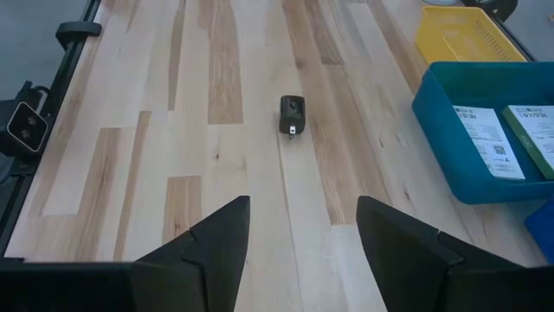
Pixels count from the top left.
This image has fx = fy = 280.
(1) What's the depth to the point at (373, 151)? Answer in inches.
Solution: 15 inches
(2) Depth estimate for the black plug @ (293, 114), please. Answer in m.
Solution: 0.35 meters
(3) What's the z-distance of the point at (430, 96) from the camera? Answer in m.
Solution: 0.37 meters
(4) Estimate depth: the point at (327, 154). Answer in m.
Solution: 0.36 meters
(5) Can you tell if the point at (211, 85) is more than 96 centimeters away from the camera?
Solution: no
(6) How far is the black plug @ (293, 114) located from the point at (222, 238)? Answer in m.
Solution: 0.29 meters
